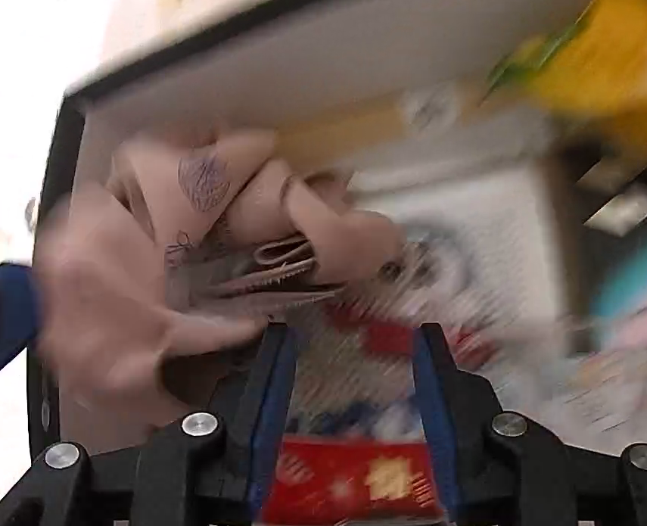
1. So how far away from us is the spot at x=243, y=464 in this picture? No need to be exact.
~7 centimeters
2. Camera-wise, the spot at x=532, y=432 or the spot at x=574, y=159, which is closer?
the spot at x=532, y=432
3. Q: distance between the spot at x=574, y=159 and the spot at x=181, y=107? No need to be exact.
~17 centimeters
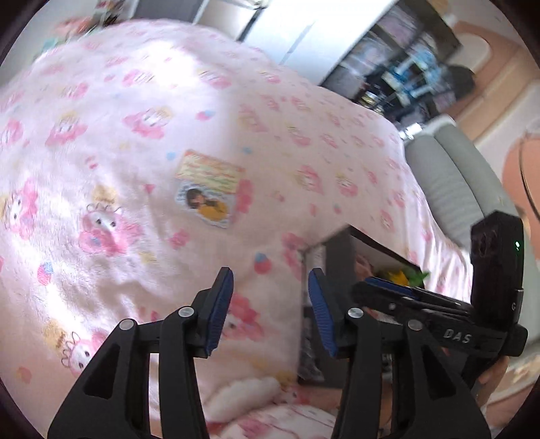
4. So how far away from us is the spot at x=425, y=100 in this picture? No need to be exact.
~133 centimeters
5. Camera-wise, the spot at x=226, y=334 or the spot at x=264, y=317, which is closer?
the spot at x=226, y=334
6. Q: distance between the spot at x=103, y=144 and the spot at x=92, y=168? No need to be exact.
~5 centimeters
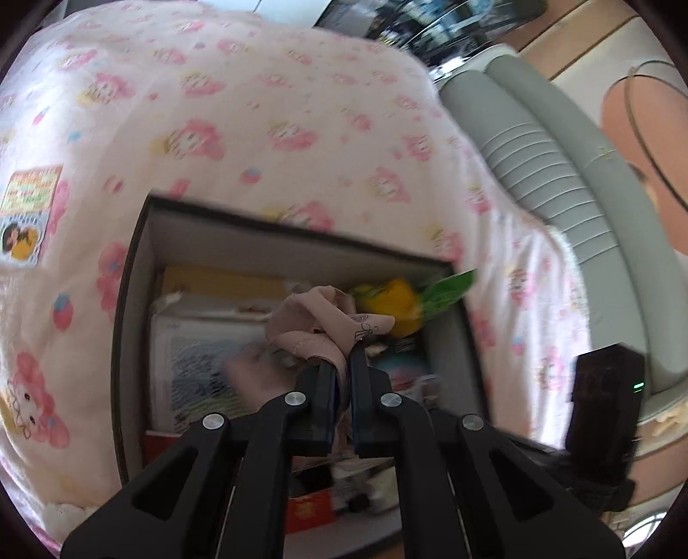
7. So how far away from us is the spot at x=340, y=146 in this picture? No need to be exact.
~40 centimeters
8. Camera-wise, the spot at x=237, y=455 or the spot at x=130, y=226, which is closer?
the spot at x=237, y=455
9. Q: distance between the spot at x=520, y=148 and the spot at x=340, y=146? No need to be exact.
~69 centimeters
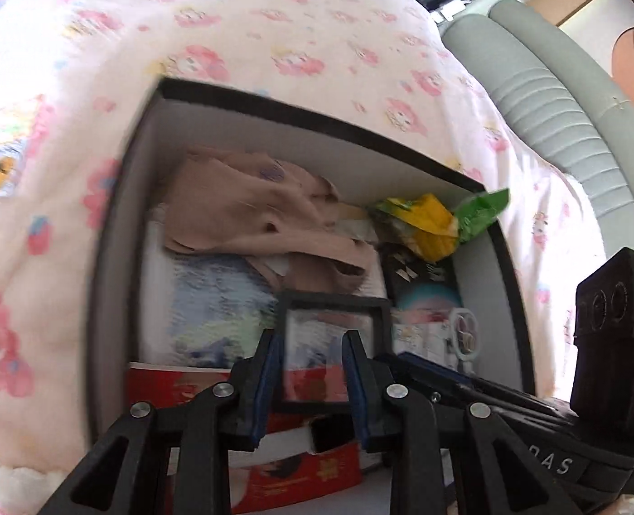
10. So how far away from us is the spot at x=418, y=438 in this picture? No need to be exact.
~5 centimeters
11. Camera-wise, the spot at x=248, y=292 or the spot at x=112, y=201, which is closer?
the spot at x=112, y=201
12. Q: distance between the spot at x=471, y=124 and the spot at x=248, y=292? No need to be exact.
~52 centimeters
